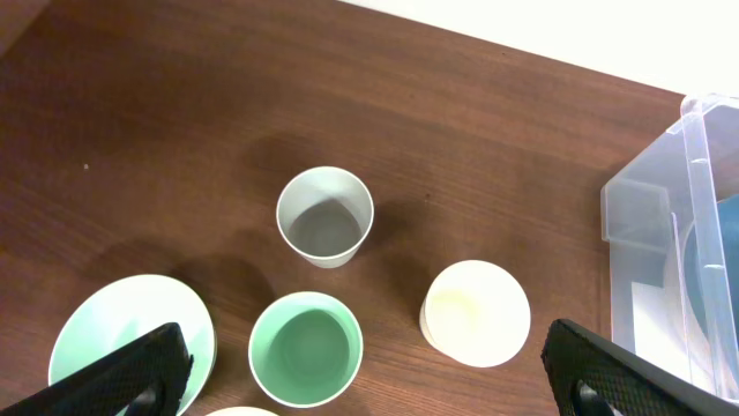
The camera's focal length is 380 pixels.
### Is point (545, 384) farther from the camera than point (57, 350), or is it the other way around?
point (545, 384)

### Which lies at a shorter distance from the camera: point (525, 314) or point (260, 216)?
point (525, 314)

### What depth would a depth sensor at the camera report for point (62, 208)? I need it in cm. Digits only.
37

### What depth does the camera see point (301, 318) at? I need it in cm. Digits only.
33

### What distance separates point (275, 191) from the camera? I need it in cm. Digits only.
39

